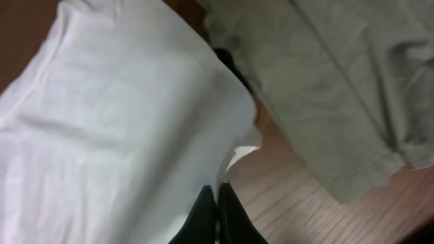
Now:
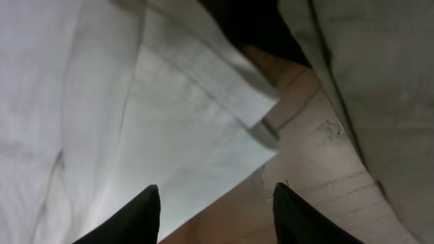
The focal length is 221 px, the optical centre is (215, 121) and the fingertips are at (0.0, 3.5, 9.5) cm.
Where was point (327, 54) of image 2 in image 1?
[259, 83]
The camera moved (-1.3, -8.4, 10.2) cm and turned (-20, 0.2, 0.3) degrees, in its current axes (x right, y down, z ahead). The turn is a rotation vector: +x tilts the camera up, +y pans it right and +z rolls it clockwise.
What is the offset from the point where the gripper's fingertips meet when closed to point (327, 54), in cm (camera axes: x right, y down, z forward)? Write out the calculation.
In image 1: (259, 83)
Lens distortion: small
Without the rotation = (259, 83) rotated by (20, -0.2, -0.3) degrees = (264, -6)
Disparity in x = 264 - 327 = -63 px
Pixels from centre = 264 - 215 = 49 px
Depth = (focal length * move right - pixels from centre * move ahead) / disparity = (221 * (-1.3) - 49 * 10.2) / (-63) = (-287.3 - 499.8) / (-63) = -787.1 / (-63) = 12.5 cm
Right of the camera = (x - centre x) * depth / focal length = (327 - 215) * 12.5 / 221 = 6.3 cm
Down from the camera = (y - centre y) * depth / focal length = (54 - 121) * 12.5 / 221 = -3.8 cm
From the fingertips = (right, down, depth) - fingertips = (6.3, -3.8, 12.5) - (0.0, 3.5, 9.5) = (6.3, -7.3, 3.0) cm
Between the fingers? no
